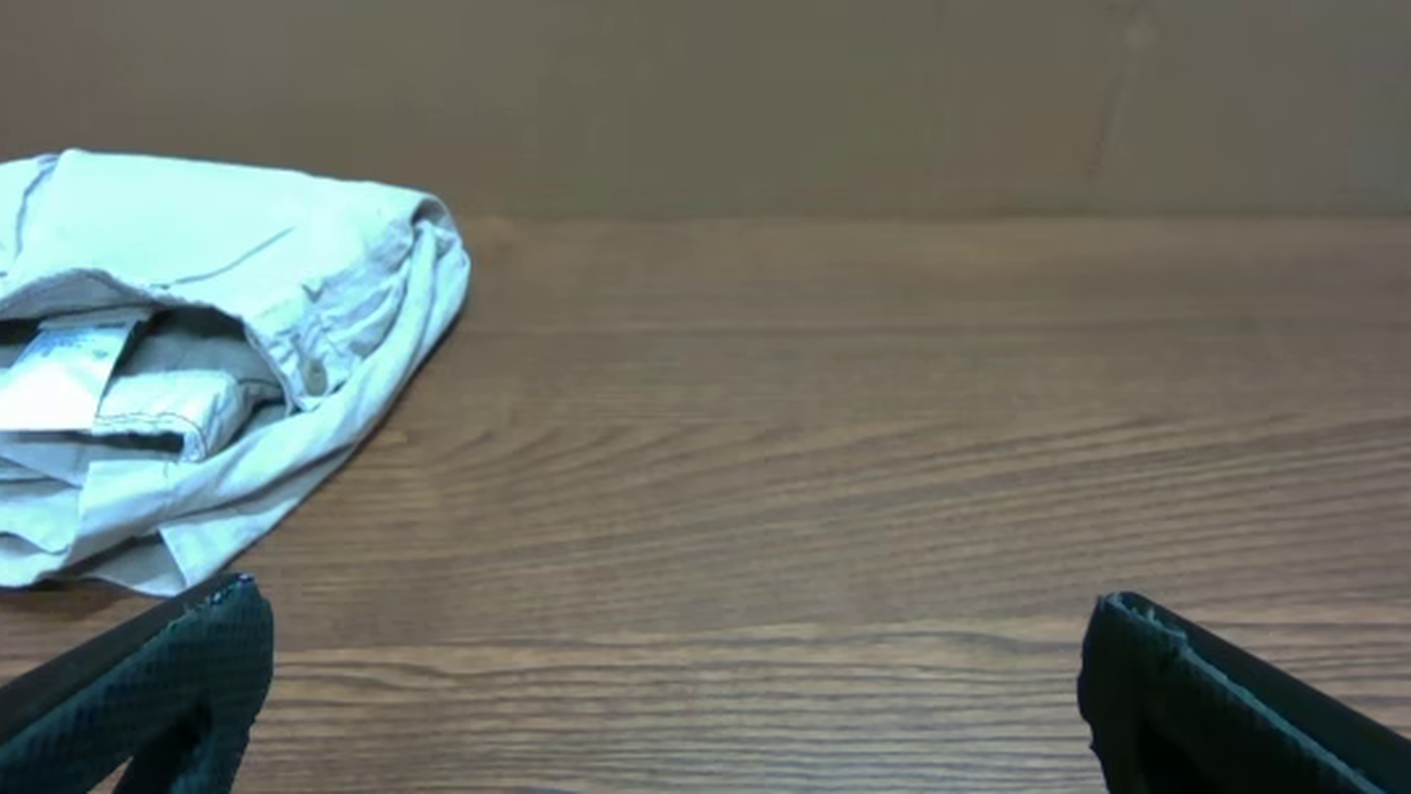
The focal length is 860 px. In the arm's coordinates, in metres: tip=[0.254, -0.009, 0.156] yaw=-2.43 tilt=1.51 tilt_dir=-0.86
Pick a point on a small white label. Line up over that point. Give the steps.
Small white label: pixel (45, 398)
Going straight down, the gripper lands: below the picture
Gap right in the picture: about -0.246 m
Gap up in the picture: about 0.207 m
Picture right, in the arm's axes = (cos(yaw), sin(yaw)) = (cos(-2.43), sin(-2.43)) = (-0.757, -0.653)
Picture up, in the arm's axes = (-sin(yaw), cos(yaw)) = (0.653, -0.757)
Move = gap right * picture right + gap up * picture up = -0.246 * (-0.757, -0.653) + 0.207 * (0.653, -0.757) = (0.321, 0.004) m
New position = tip + move = (0.254, -0.009) + (0.321, 0.004) = (0.575, -0.005) m
Length of the move = sqrt(0.321^2 + 0.004^2) = 0.321 m
Lined up before the move (within 0.02 m)? 0.321 >= 0.02, so no
